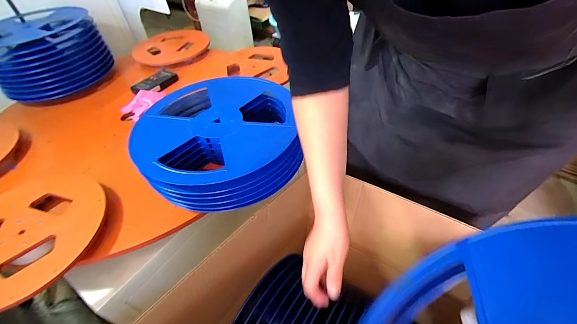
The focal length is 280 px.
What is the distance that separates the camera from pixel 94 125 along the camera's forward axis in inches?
34.33

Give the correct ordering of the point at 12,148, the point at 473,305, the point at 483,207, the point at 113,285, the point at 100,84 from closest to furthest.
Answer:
1. the point at 473,305
2. the point at 483,207
3. the point at 113,285
4. the point at 12,148
5. the point at 100,84

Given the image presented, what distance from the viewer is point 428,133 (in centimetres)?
51.2

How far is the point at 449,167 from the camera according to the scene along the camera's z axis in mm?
490

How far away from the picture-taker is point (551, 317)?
0.21 metres

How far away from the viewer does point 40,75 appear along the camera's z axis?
29.77 inches

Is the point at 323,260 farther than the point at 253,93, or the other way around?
the point at 253,93

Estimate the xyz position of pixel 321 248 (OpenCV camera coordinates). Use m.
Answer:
(0.048, 0.125, 0.414)

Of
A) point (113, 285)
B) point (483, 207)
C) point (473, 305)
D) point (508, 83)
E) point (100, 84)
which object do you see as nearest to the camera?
point (473, 305)

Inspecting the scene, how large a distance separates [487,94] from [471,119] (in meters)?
0.08

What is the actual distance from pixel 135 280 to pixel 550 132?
2.452 ft

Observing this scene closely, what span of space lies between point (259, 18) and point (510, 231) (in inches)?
78.21

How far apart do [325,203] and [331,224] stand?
0.101 ft

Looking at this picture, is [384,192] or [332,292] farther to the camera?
[384,192]

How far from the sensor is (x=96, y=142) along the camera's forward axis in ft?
2.84

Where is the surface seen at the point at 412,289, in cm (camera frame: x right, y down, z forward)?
(14.2, 14.6, 32.5)

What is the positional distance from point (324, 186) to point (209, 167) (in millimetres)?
295

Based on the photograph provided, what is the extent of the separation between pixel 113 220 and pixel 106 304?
16.0cm

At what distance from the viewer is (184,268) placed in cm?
68.3

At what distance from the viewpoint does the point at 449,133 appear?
19.28 inches

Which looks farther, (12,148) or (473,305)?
(12,148)

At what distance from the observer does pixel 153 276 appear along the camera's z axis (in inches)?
24.26

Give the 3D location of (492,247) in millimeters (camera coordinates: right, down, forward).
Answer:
(205, 87, 287)
